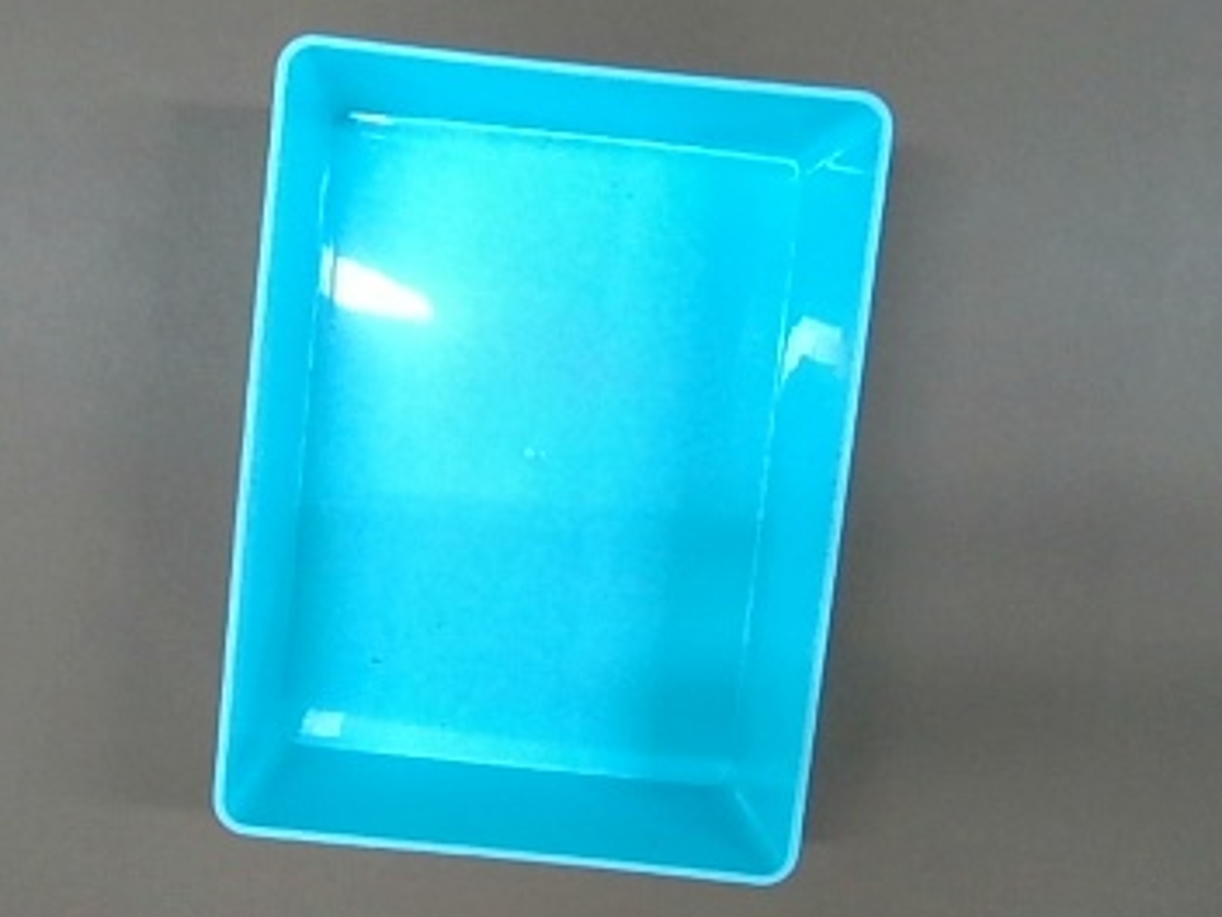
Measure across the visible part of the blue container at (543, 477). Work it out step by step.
True span ≈ 32.7 cm
Opposite edges: (507, 859), (588, 67)
Apparent span = √((588 − 507)² + (859 − 67)²) = 796 px
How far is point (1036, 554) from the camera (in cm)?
64.4
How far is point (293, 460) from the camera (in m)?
0.61
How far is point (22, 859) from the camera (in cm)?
65.6
